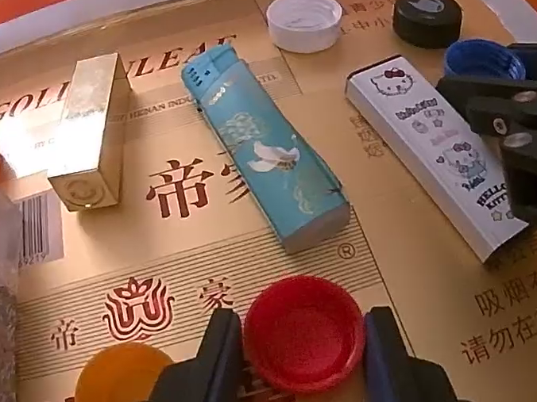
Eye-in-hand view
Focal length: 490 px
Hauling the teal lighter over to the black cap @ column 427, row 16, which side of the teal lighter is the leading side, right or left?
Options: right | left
right

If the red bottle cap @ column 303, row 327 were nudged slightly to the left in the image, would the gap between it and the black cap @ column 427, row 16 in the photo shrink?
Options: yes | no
no

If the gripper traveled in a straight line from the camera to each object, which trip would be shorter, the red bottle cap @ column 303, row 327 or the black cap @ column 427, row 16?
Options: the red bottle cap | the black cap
the red bottle cap

